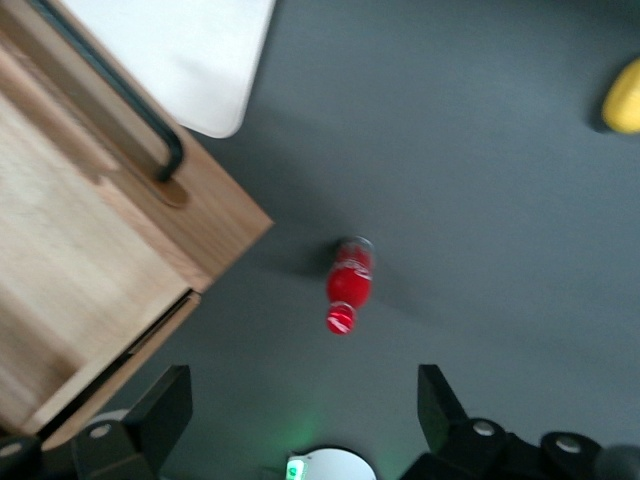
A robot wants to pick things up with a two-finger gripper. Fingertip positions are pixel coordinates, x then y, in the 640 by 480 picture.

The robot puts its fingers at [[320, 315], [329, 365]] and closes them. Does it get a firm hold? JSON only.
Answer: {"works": false, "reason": "finger_hits_object"}

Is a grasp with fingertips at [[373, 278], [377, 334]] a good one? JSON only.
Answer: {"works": false, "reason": "misses"}

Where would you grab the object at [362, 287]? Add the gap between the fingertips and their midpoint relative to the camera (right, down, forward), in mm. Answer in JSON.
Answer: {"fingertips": [[317, 304], [367, 305]], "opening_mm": 54, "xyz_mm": [19, 70, 415]}

